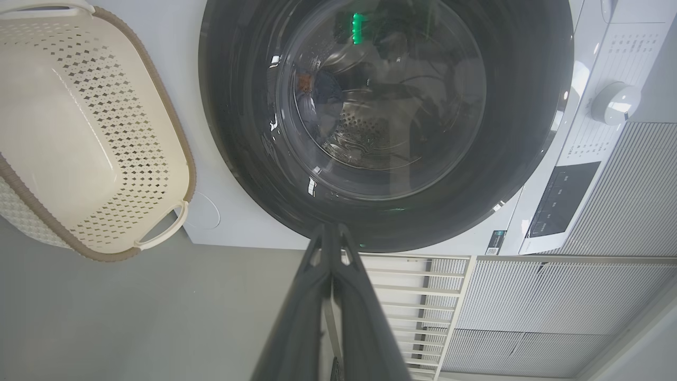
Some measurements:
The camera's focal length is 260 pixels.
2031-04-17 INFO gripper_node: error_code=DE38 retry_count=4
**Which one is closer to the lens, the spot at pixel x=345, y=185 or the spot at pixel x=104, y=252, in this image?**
Between the spot at pixel x=345, y=185 and the spot at pixel x=104, y=252, the one that comes first in depth is the spot at pixel x=104, y=252.

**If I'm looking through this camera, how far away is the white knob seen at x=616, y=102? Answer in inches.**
The camera sees the white knob seen at x=616, y=102 at a depth of 11.5 inches.

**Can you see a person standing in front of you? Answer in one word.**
No

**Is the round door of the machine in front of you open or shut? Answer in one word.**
Shut

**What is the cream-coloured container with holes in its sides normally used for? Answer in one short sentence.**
It is normally used for holding and carrying laundry.

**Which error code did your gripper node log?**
The logged error code was DE38.

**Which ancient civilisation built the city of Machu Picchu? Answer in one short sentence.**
Machu Picchu was built by the Inca.

